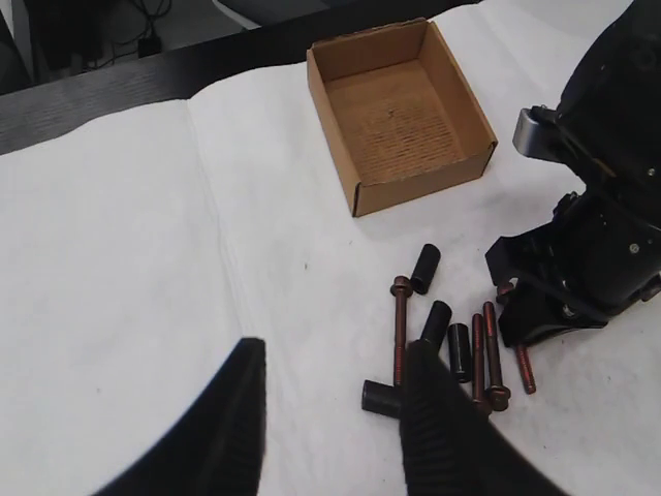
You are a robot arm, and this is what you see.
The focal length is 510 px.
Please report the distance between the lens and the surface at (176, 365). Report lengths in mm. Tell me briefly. Close to 355 mm.
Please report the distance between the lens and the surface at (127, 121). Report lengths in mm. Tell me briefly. Close to 476 mm.
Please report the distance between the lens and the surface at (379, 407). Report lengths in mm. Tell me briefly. Close to 335 mm.
